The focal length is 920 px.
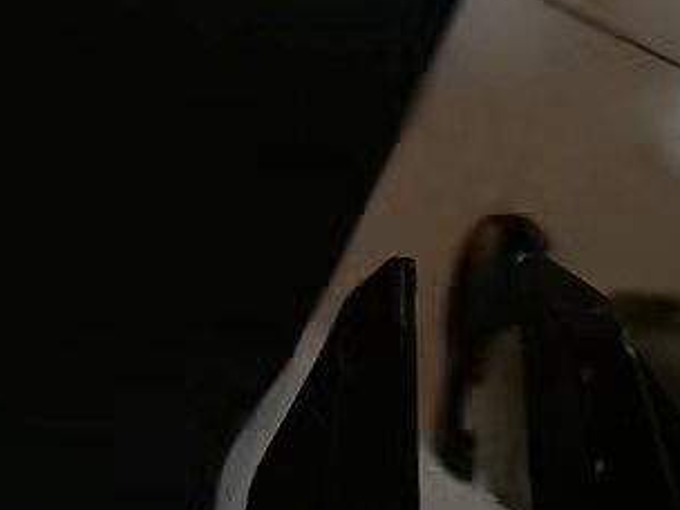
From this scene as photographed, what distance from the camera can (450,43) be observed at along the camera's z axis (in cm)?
63.4

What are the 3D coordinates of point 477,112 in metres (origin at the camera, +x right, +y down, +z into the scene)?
(0.098, -0.101, 0.642)

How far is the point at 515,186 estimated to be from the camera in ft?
2.129

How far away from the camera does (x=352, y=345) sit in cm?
9.0

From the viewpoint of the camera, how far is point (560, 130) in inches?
25.46

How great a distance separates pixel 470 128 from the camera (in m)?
0.643

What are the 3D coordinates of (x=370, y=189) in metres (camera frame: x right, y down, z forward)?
(0.021, -0.046, 0.626)

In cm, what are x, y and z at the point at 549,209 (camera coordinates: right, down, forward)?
(15.1, -3.3, 65.1)

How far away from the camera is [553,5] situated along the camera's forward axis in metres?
0.636

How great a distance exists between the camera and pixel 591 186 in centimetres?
65.1

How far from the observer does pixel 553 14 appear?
0.636 m

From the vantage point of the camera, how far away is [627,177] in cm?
65.1
